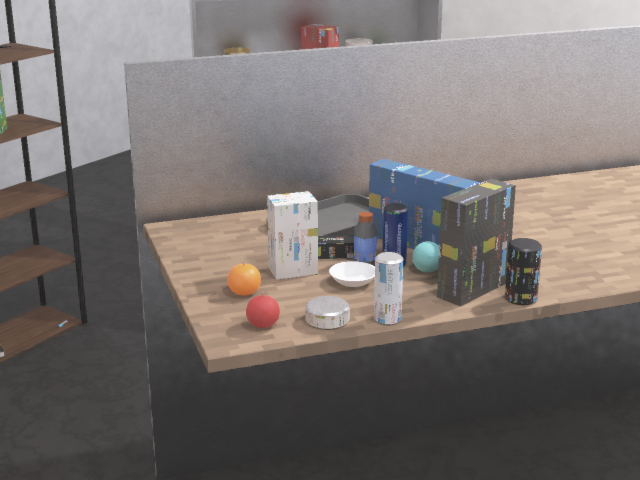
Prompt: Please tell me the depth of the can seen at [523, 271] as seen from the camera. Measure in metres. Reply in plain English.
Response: Its depth is about 2.02 m.

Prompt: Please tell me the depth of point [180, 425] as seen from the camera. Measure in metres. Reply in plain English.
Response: Its depth is about 2.74 m.

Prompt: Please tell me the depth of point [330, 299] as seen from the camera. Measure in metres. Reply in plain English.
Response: Its depth is about 2.00 m.

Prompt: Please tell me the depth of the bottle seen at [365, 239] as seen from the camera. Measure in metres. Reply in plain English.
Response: Its depth is about 2.20 m.

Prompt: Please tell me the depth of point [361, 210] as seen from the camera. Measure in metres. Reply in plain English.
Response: Its depth is about 2.54 m.

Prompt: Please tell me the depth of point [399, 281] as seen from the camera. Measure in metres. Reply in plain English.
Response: Its depth is about 1.94 m.

